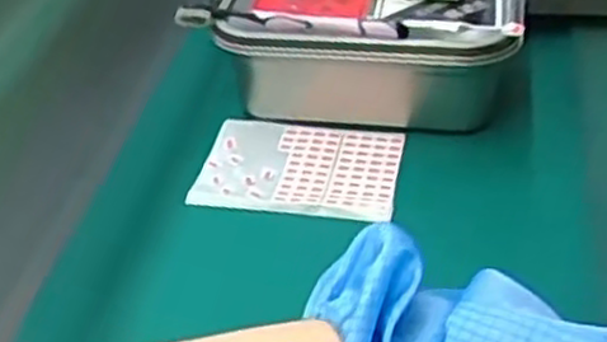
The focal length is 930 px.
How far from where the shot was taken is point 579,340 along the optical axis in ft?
1.231

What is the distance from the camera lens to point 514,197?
81.7 cm

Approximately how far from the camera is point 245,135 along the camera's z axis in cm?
78.3

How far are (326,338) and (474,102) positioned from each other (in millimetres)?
383

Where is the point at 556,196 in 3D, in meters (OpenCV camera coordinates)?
(0.221, 0.022, 0.818)

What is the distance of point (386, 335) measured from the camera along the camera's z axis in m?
0.391

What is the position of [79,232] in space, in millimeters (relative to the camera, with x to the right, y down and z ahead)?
(-197, 54, 816)

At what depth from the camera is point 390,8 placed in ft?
2.550

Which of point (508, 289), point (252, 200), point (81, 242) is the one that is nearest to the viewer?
point (508, 289)

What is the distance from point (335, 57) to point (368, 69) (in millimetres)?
28

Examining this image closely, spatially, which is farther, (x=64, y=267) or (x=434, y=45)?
(x=64, y=267)

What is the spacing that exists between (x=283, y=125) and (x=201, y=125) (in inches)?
2.77

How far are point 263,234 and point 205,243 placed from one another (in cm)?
5.4

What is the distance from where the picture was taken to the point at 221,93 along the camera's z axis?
765mm

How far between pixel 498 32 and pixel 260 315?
1.121 ft

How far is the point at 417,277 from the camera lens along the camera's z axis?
1.341ft

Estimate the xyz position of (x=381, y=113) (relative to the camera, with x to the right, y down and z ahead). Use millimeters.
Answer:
(65, -47, 769)

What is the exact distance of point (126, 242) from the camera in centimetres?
82.7

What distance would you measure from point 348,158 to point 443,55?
11.6 centimetres

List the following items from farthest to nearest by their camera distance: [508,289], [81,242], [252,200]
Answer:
[81,242], [252,200], [508,289]

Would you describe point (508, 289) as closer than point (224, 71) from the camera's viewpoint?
Yes

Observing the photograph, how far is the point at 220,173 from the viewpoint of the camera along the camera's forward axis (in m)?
0.733

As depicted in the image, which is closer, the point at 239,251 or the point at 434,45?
the point at 434,45
